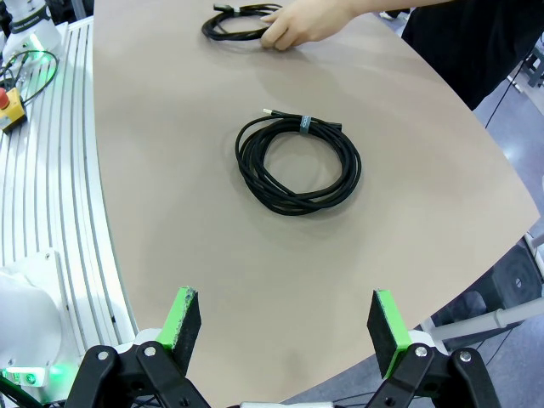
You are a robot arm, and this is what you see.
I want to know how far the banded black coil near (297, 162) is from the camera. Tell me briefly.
Looks like 36.3 cm.
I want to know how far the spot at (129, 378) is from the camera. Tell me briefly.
Looks like 8.0 cm.
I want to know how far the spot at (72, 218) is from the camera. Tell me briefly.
Looks like 45.1 cm.
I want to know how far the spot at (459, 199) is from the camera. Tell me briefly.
Looks like 36.7 cm.
